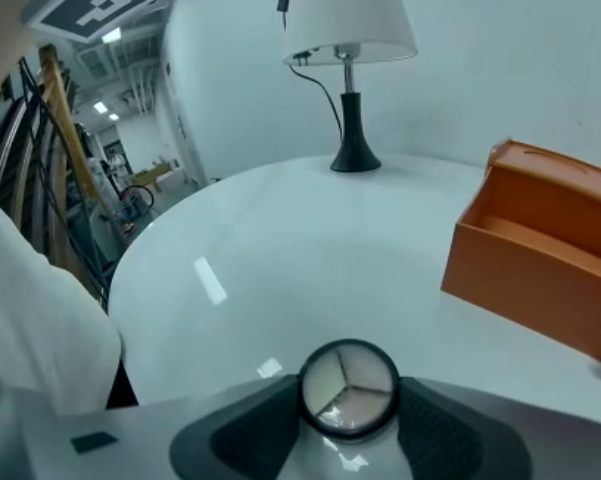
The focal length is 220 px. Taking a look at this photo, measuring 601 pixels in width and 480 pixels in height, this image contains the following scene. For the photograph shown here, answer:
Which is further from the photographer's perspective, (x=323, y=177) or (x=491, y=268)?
(x=323, y=177)

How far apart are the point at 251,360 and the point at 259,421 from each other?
7.1 cm

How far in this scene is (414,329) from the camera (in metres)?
0.12

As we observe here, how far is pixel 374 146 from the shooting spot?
525 millimetres

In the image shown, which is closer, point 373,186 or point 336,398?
point 336,398

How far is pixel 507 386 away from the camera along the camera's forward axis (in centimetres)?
7.1

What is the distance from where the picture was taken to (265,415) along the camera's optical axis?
0.07 metres

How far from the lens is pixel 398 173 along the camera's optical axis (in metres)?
0.35

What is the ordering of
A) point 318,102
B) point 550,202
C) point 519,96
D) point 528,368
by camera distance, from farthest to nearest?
1. point 318,102
2. point 519,96
3. point 550,202
4. point 528,368

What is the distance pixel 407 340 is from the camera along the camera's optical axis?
0.12 metres

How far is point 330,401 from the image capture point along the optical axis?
8.3 centimetres

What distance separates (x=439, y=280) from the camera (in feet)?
0.48

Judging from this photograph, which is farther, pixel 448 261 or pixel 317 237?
pixel 317 237

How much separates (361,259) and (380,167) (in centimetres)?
27.3

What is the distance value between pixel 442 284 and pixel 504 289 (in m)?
0.04

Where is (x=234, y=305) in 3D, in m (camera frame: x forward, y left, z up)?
(0.177, 0.054, -0.052)

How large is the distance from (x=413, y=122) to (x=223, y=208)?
0.42 m

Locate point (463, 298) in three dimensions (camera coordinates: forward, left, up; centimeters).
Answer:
(12.5, -11.2, -3.9)

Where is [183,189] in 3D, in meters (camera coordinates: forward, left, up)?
(3.705, 1.996, 0.875)

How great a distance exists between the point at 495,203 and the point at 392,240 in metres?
0.12

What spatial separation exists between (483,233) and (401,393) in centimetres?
9.5

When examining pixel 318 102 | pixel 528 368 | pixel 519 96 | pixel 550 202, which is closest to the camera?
pixel 528 368

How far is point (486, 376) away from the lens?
3.16 inches
